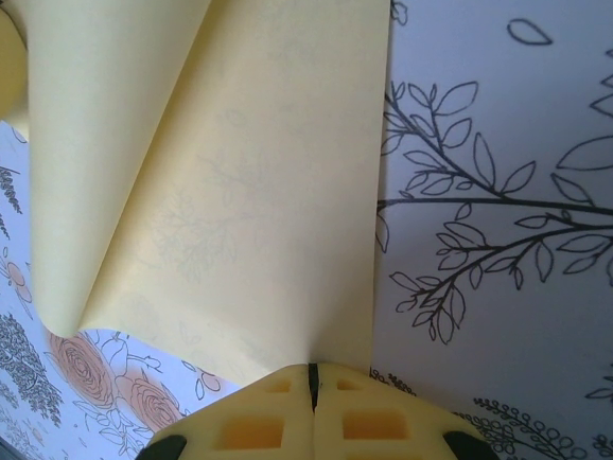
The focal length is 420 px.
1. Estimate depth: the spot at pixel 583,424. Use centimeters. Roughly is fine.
Approx. 7 centimeters.
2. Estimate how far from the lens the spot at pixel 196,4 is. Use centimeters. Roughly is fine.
Approx. 7 centimeters.
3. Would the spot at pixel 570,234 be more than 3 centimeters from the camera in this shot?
Yes.
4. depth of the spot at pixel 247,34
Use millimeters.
Approx. 72 millimeters.
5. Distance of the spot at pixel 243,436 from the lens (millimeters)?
Approx. 71 millimeters.
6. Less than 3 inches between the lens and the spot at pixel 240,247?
No.
